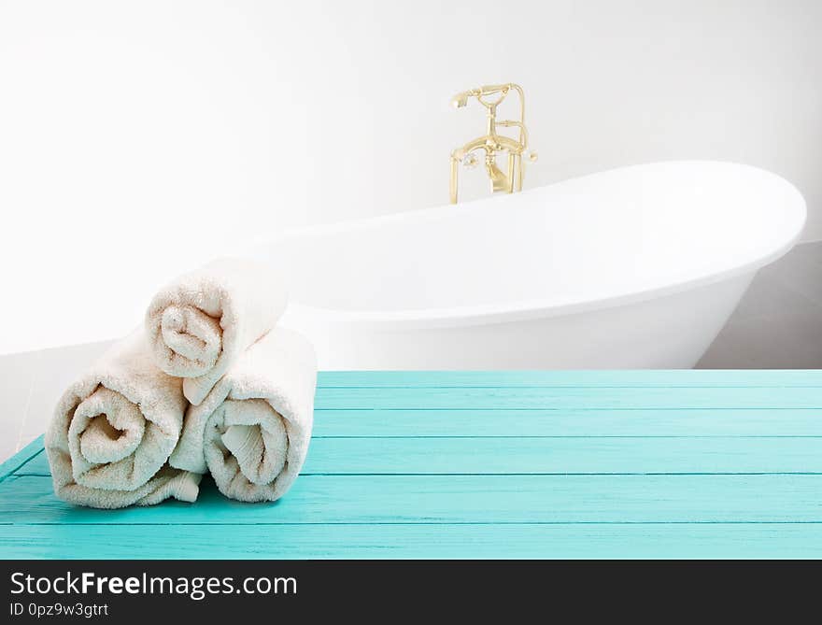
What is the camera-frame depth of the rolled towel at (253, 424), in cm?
71.8
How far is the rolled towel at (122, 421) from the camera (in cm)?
70.1
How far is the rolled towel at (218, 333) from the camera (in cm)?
70.2
